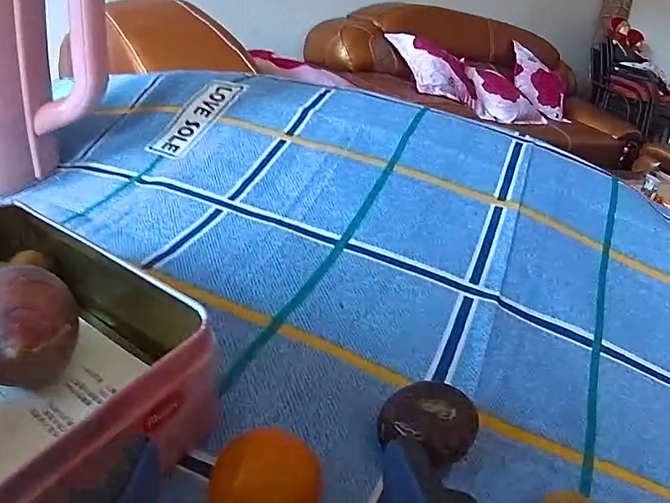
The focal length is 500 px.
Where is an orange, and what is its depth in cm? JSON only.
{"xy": [263, 489], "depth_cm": 13.7}
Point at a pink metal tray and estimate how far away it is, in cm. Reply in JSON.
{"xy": [174, 408], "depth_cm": 15.4}
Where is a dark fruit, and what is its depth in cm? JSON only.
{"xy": [429, 420], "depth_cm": 16.6}
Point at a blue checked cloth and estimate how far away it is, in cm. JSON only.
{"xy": [506, 245], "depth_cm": 26.8}
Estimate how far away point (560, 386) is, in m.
0.206
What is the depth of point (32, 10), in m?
0.273
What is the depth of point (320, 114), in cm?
34.9
